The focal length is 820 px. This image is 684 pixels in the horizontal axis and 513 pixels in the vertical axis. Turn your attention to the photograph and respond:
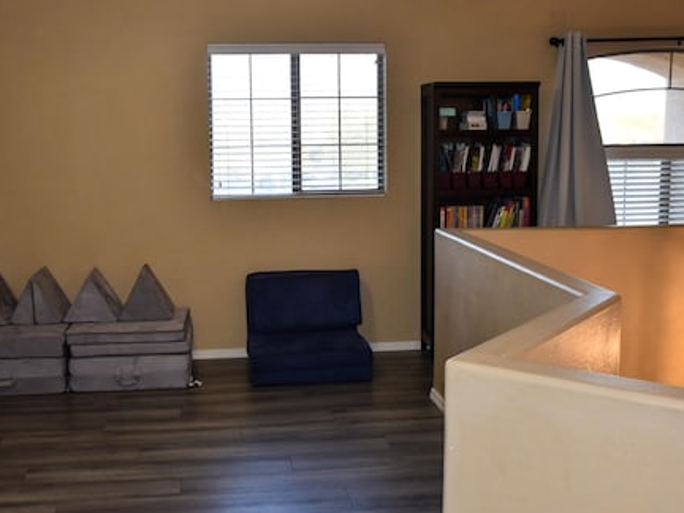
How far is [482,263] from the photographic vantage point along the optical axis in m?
3.77

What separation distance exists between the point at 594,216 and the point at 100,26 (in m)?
3.52

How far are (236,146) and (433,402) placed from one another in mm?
2030

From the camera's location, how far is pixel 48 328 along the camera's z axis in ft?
16.0

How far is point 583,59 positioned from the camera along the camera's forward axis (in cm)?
555

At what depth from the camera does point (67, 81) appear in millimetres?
5165

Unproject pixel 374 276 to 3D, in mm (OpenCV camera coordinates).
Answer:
(223, 137, 5676)

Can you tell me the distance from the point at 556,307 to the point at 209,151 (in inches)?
122

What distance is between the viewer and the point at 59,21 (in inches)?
201

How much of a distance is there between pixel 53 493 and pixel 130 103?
2696mm

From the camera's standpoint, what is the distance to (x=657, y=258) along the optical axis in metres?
4.91

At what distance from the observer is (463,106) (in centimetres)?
556

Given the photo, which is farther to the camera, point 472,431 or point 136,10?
point 136,10

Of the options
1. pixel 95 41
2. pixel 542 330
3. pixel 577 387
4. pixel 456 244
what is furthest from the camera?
pixel 95 41

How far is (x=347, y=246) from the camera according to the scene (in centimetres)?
561

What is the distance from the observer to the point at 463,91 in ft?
17.9

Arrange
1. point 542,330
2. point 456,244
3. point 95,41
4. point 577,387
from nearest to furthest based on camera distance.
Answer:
point 577,387, point 542,330, point 456,244, point 95,41

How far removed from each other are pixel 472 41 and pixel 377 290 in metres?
1.81

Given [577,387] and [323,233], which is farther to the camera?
[323,233]

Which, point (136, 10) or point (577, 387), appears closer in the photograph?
point (577, 387)

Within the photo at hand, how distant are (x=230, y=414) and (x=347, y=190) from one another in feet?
5.61

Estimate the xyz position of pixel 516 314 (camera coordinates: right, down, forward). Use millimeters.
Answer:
(700, 232, 3321)

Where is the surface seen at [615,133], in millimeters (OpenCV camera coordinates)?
(1925, -868, 5867)
